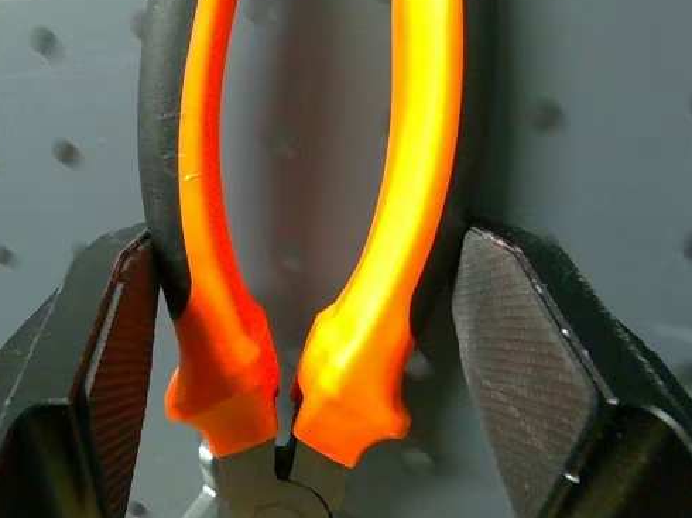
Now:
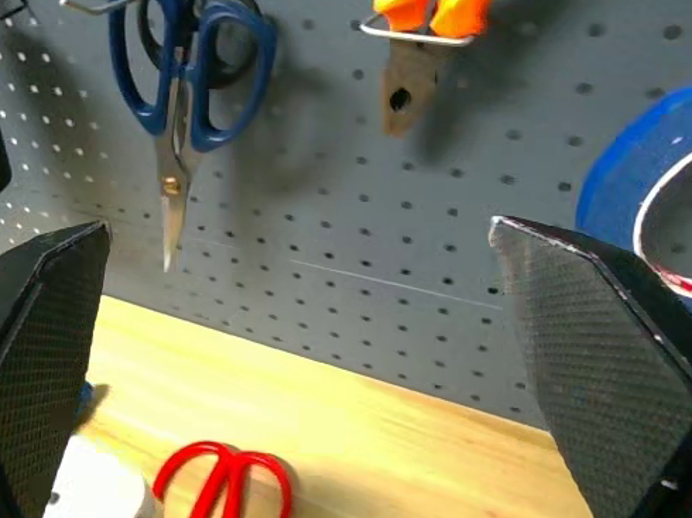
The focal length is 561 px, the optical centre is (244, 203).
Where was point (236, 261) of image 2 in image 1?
out of view
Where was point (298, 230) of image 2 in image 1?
out of view
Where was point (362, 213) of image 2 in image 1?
out of view
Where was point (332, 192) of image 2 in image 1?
out of view
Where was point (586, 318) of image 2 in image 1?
on the gripper
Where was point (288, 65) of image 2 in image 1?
hidden
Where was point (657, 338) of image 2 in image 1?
on the gripper
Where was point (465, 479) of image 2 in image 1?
out of view
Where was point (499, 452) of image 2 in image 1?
out of view
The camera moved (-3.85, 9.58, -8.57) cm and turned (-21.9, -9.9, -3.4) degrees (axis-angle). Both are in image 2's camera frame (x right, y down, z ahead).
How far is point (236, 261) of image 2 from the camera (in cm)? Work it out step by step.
Same point in image 1: out of view, so can't triangulate
Estimated depth: about 42.1 cm
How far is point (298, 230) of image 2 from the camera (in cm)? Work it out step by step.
Same point in image 1: out of view, so can't triangulate
Estimated depth: about 37.0 cm
